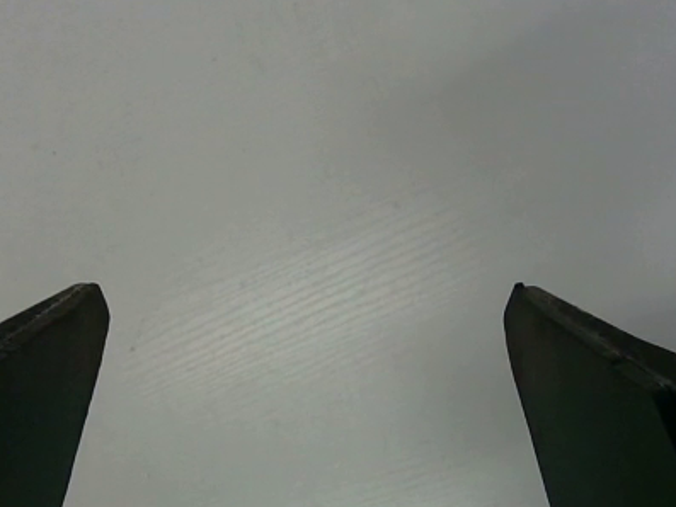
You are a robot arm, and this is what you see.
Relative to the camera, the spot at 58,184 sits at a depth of 0.396 meters.
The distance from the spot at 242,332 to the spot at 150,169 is 0.110 meters.
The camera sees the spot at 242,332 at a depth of 0.363 meters.
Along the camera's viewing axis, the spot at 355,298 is 0.350 meters out.
